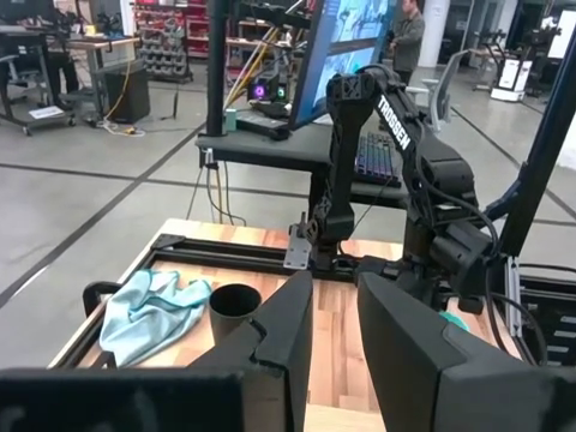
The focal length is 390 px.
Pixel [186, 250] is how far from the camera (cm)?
87.0 cm.
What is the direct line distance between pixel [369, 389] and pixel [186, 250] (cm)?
48.8 cm.
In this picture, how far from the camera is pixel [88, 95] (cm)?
419.7 cm.
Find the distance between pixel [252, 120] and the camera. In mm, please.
1220 mm.
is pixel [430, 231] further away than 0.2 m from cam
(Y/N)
Y.
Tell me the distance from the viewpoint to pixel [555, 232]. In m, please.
2.618 m.
